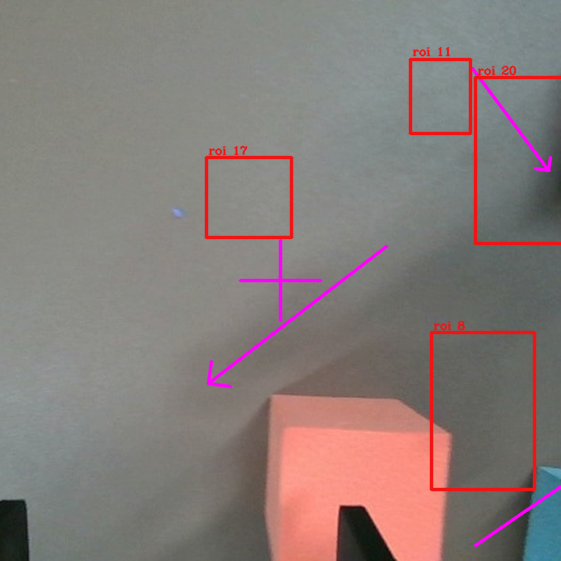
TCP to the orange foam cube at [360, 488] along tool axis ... 1.0 in
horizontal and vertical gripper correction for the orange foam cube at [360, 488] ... right: 2.4 in; up: 0.2 in
